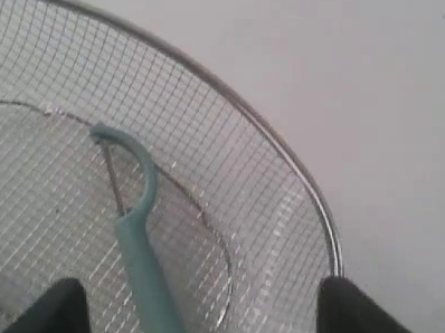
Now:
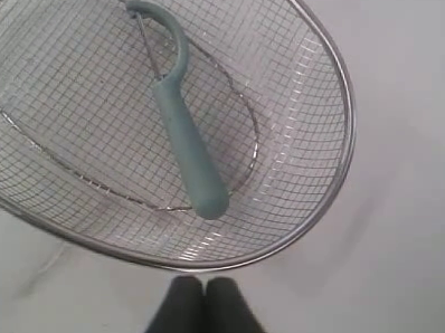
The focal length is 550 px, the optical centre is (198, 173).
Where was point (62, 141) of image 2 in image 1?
[1, 281]
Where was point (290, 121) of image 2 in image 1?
[267, 265]
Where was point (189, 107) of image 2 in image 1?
[154, 246]
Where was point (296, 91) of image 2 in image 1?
[276, 232]
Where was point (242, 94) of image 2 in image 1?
[214, 229]
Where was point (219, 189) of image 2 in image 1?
out of view
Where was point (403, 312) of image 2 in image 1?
out of view
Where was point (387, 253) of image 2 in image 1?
out of view
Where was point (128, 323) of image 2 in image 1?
out of view
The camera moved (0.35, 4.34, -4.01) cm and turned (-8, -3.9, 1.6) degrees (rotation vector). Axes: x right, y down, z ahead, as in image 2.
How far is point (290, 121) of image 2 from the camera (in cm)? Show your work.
Match in image 1: (267, 265)
Lens distortion: small
Without the rotation = (267, 265) rotated by (8, 3.9, -1.6) degrees = (306, 185)
Shift in y = 185 - 121 = 64 px
Pixels from centre = 185 - 173 = 12 px
Depth = (focal length * move down - pixels from centre * move ahead) / shift = (550 * 4.34 - 12 * (-4.01)) / 64 = (2387 - (-48.12)) / 64 = 2435.12 / 64 = 38.0 cm
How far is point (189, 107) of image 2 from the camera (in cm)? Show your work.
Match in image 1: (154, 246)
Lens distortion: small
Without the rotation = (154, 246) rotated by (8, 3.9, -1.6) degrees = (193, 169)
Shift in y = 169 - 107 = 62 px
Pixels from centre = 169 - 173 = -4 px
Depth = (focal length * move down - pixels from centre * move ahead) / shift = (550 * 4.34 - (-4) * (-4.01)) / 62 = (2387 - 16.04) / 62 = 2370.96 / 62 = 38.2 cm
